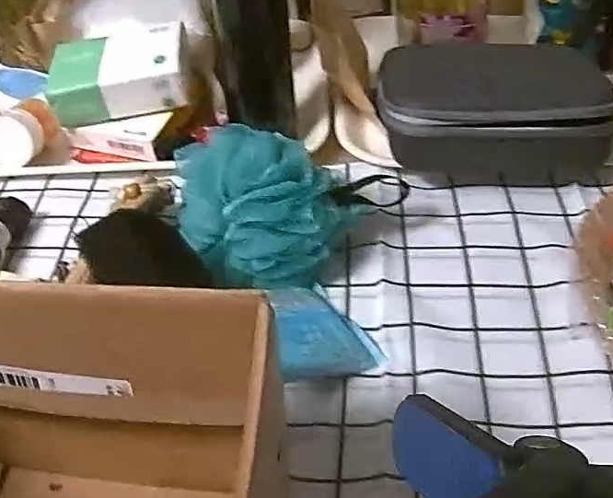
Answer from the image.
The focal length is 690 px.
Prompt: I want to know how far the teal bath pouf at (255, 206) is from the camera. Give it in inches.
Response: 18.6 in.

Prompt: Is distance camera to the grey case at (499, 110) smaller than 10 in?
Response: No.

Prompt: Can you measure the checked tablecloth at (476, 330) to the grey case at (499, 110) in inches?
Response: 7.0 in.

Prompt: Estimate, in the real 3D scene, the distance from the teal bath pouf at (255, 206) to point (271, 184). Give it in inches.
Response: 0.8 in.

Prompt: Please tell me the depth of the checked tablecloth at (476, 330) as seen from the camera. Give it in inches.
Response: 18.7 in.

